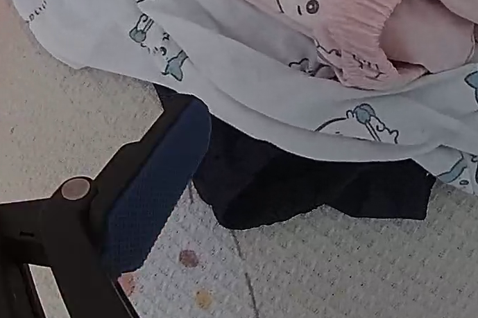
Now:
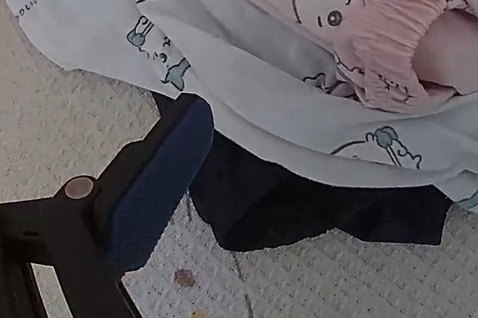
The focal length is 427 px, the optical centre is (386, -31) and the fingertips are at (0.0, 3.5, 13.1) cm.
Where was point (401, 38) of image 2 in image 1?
[369, 20]
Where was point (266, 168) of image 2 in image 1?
[258, 147]
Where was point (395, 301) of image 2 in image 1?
[387, 275]
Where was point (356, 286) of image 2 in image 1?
[348, 261]
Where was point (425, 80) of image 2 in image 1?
[395, 59]
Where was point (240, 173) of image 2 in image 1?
[236, 153]
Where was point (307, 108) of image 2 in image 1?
[293, 90]
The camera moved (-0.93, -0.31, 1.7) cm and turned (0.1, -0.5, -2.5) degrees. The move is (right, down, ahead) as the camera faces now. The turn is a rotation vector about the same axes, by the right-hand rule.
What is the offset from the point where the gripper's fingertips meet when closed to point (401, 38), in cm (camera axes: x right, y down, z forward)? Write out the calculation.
Same point in image 1: (369, 20)
Lens distortion: small
Without the rotation = (369, 20) rotated by (-0.1, 0.5, 2.5) degrees = (371, 20)
Shift in x = 371 - 401 = -30 px
Pixels from centre = 371 - 386 = -15 px
Depth = (focal length · move right - pixels from centre · move ahead) / shift = (427 · (-0.93) - (-15) · 1.7) / (-30) = (-397.11 - (-25.5)) / (-30) = -371.61 / (-30) = 12.4 cm
Right of the camera = (x - centre x) · depth / focal length = (401 - 386) · 12.4 / 427 = 0.4 cm
Down from the camera = (y - centre y) · depth / focal length = (38 - (-31)) · 12.4 / 427 = 2.0 cm
Offset = (right, down, depth) - fingertips = (0.4, 2.0, 12.4) - (0.0, 3.5, 13.1) = (0.4, -1.5, -0.7) cm
Would the fingertips close on that exact spot? maybe
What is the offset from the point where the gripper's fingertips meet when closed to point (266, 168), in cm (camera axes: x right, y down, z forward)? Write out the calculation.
Same point in image 1: (258, 147)
Lens distortion: too large to triangulate
Depth ≈ 14.3 cm
Right of the camera ≈ -4.5 cm
Down from the camera ≈ 7.5 cm
Offset = (right, down, depth) - fingertips = (-4.5, 7.5, 14.3) - (0.0, 3.5, 13.1) = (-4.5, 4.0, 1.2) cm
Would the fingertips close on that exact spot? no
